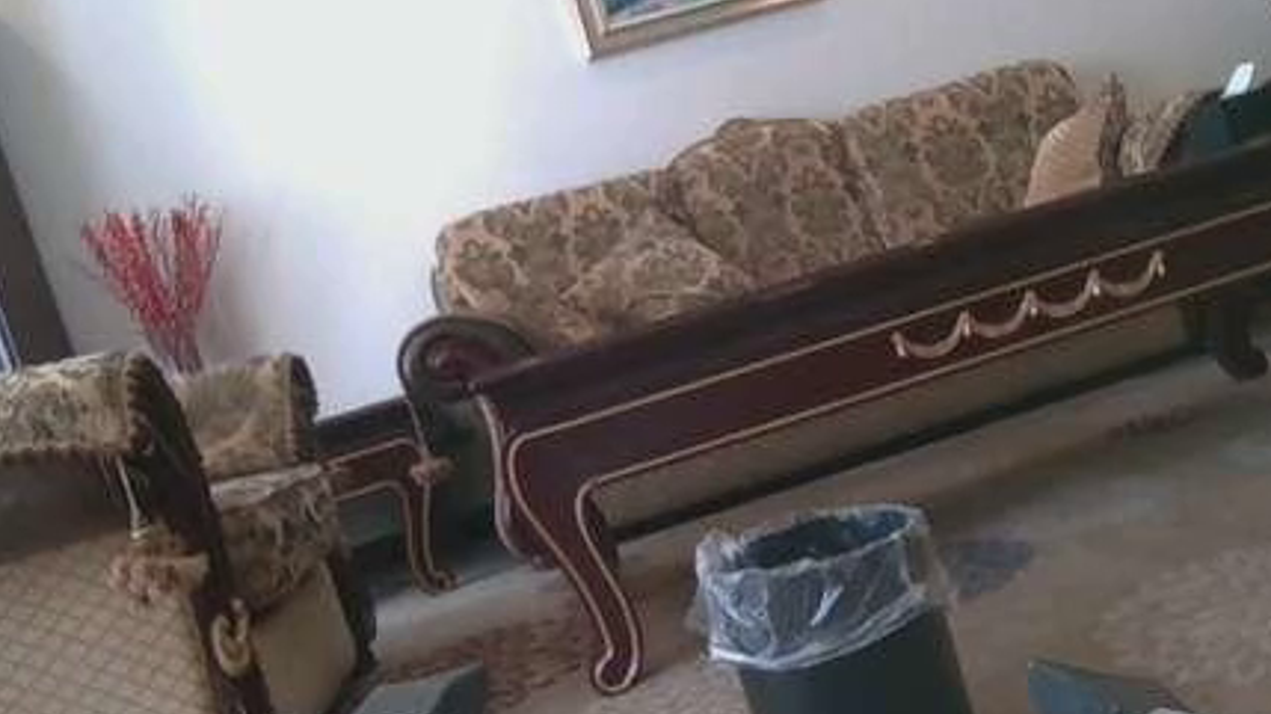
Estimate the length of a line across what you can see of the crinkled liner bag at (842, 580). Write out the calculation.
True size ≈ 24.1 cm
Opposite edges: (692, 616), (934, 559)
Size in the image = √((934 − 692)² + (616 − 559)²) = 249 px
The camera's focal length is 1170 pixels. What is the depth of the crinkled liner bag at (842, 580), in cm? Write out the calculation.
Depth = focal length × true size / size in the image = 1170 × 24.1 / 249 = 113.2 cm
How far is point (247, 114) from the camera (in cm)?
357.6
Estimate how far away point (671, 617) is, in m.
2.05
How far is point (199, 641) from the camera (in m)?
1.47
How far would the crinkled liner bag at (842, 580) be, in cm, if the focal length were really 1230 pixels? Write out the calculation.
Depth = focal length × true size / size in the image = 1230 × 24.1 / 249 = 119.0 cm
